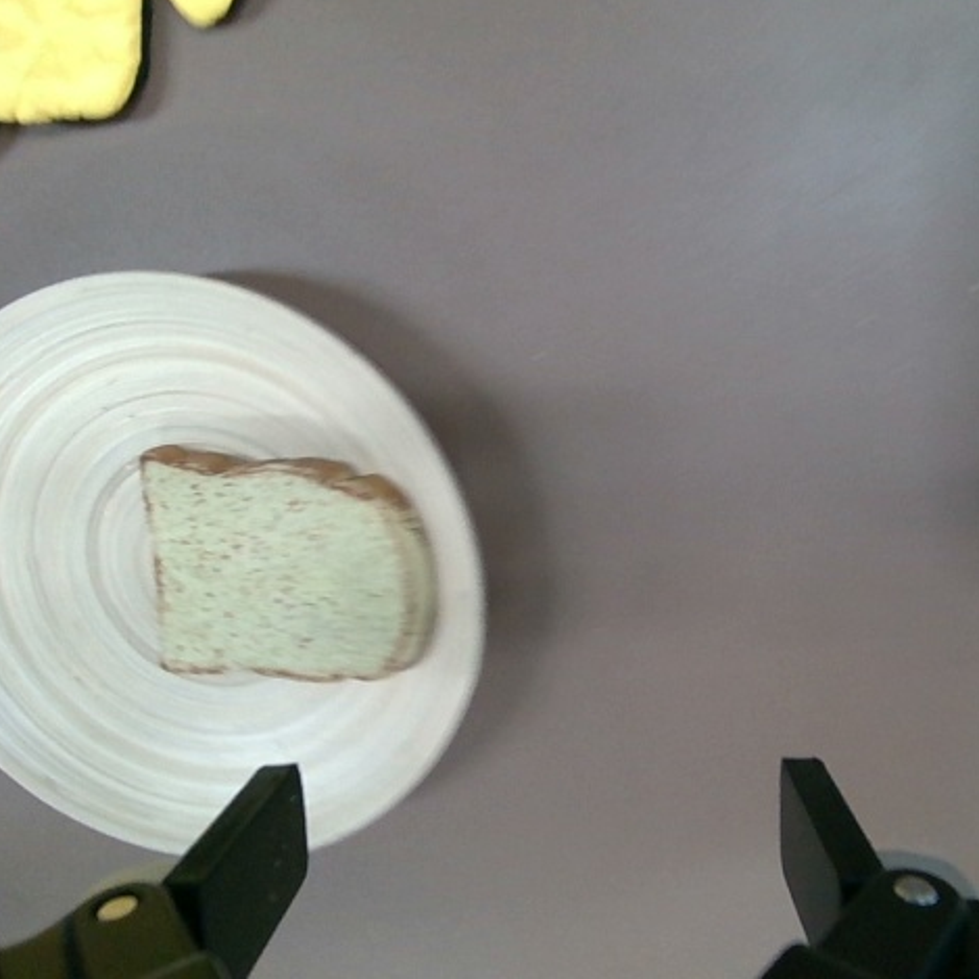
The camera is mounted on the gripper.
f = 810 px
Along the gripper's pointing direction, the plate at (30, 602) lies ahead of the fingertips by 0.255m.
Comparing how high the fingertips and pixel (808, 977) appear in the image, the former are higher.
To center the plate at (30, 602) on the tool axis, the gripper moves 0.283m to the left and 0.033m down.
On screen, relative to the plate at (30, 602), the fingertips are lower.
